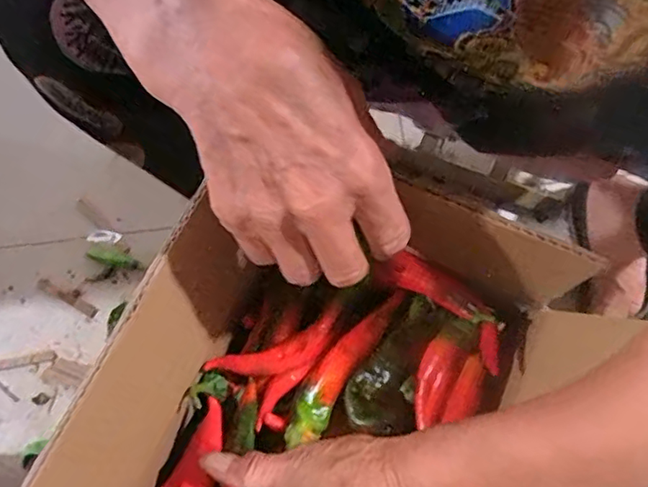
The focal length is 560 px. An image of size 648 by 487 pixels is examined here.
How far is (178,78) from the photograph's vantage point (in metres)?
0.221

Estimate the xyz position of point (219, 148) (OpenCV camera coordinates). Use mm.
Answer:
(-43, -39, 229)

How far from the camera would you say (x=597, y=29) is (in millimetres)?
325

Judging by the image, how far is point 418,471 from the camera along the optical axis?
0.871 ft

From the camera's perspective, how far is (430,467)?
263 mm

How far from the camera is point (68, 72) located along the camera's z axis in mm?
306

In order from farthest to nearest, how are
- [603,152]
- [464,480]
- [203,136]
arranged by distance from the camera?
[603,152], [464,480], [203,136]

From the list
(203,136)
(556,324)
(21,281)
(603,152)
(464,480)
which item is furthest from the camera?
(21,281)

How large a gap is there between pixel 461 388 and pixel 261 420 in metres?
0.122

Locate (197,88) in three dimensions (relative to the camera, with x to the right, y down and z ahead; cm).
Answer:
(-5.0, -6.1, 22.0)

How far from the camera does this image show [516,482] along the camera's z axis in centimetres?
24.0

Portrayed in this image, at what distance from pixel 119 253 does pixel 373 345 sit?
41.6cm

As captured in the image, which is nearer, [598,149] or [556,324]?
[556,324]

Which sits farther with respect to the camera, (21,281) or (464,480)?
(21,281)

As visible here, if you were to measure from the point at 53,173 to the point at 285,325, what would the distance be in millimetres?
478

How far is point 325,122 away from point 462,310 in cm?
18.2

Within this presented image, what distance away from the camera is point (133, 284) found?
0.651 m

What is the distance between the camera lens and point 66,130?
0.705m

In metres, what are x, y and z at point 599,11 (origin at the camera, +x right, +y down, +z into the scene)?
(0.156, -0.132, 0.316)

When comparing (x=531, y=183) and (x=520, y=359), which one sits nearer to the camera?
(x=520, y=359)

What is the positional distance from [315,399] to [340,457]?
4.5 centimetres

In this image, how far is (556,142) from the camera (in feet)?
1.369

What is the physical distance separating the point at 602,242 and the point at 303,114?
0.482 metres
